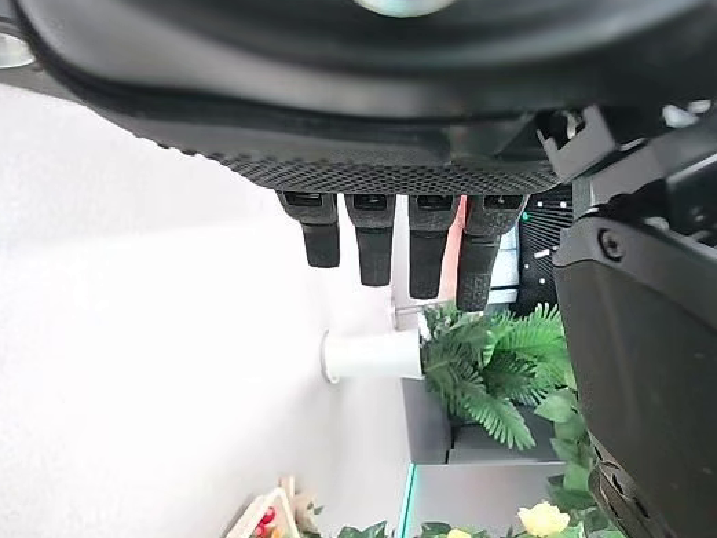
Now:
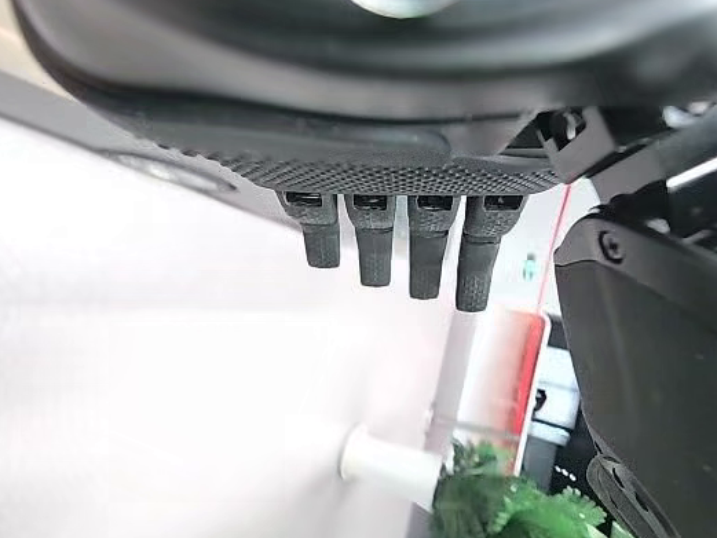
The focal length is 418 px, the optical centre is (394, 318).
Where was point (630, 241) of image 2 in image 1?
on the gripper
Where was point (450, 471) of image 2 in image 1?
[429, 337]
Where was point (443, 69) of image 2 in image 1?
on the gripper
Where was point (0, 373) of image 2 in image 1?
out of view
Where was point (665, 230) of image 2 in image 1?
on the gripper
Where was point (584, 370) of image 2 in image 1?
on the gripper
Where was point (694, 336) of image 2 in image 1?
on the gripper
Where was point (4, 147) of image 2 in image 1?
out of view
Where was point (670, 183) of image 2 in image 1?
on the gripper
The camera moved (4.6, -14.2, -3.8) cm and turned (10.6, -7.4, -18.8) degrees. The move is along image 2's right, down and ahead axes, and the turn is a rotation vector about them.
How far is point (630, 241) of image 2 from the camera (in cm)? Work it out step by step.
In image 1: it moves with the camera, so can't triangulate
Depth ≈ 6.2 cm
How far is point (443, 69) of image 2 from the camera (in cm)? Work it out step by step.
In image 1: it moves with the camera, so can't triangulate
Depth ≈ 4.4 cm
